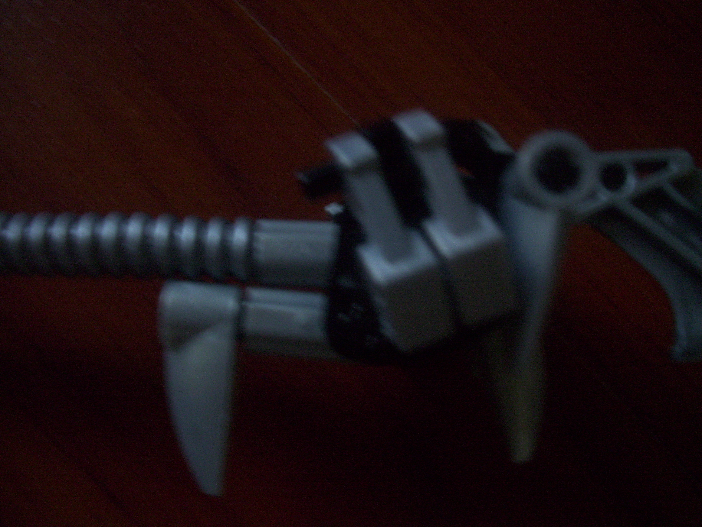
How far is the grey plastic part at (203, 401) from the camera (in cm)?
7.4
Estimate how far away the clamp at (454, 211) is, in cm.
7.6
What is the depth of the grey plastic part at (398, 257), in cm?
7.5
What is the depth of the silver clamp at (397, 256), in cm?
7.5
